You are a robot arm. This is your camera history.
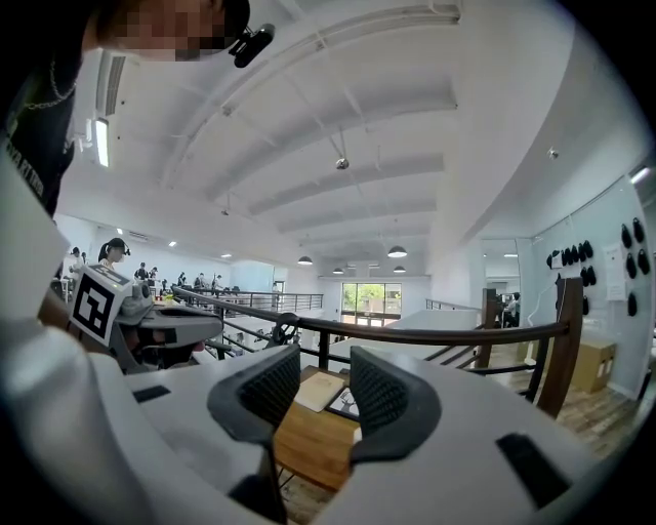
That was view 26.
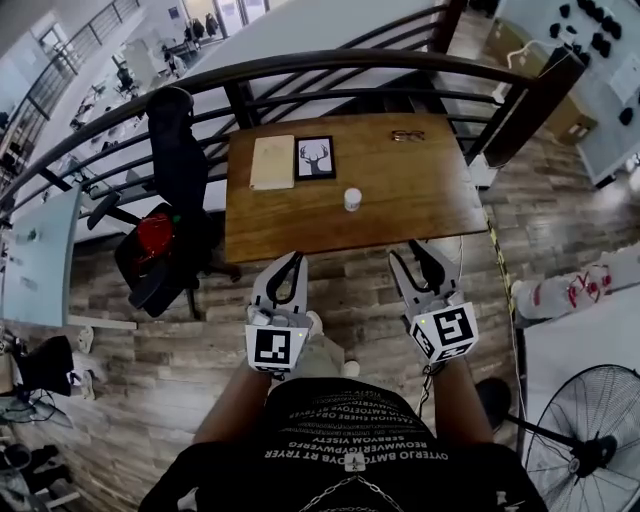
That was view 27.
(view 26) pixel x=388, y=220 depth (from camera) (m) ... 4.8
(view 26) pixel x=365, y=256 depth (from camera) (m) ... 6.8
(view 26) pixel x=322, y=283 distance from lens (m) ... 6.7
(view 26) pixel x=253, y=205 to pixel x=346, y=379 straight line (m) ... 5.3
